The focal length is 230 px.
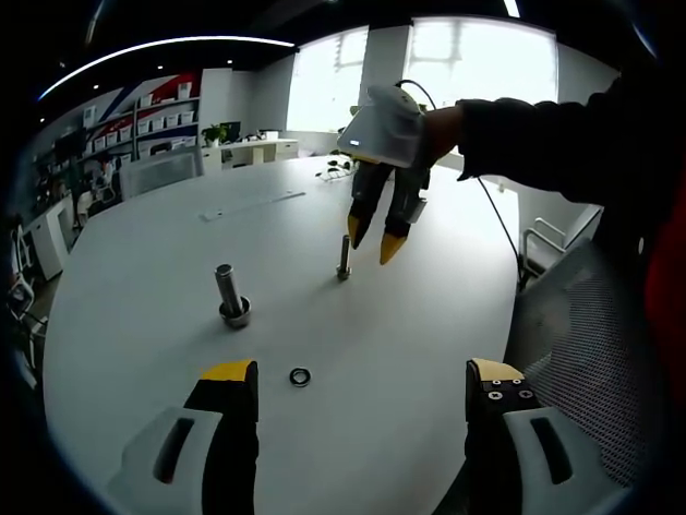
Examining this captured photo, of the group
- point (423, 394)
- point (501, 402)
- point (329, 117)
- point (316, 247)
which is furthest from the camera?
point (329, 117)

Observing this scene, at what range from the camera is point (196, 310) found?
23.6cm

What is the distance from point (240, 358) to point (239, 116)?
6.038 m

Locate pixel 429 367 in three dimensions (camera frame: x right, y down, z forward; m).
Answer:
(0.085, 0.110, 0.202)

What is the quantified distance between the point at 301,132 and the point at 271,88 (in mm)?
1583

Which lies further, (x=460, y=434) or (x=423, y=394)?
(x=423, y=394)

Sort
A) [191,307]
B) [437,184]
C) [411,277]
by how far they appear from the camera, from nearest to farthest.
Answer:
[191,307] < [411,277] < [437,184]

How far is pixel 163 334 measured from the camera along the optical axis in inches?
7.67

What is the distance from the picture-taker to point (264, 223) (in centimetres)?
45.9

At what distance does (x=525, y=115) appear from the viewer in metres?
0.161

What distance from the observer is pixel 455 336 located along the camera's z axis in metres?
0.237

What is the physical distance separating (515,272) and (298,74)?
5107 mm

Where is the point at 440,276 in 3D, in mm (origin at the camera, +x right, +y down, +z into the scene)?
(154, 30, 344)

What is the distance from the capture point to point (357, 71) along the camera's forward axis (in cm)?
296.7

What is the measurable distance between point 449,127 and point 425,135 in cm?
3.5

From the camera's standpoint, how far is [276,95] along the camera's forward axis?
4059 mm

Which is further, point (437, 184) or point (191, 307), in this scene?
point (437, 184)

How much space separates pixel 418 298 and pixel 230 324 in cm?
23.2

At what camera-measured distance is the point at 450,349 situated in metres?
0.220

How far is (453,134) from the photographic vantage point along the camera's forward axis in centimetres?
20.6

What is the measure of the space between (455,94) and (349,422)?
136.51 inches

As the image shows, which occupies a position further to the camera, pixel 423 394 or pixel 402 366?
pixel 402 366

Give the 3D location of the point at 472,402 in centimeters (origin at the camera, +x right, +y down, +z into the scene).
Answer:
(5.6, 6.3, 7.5)
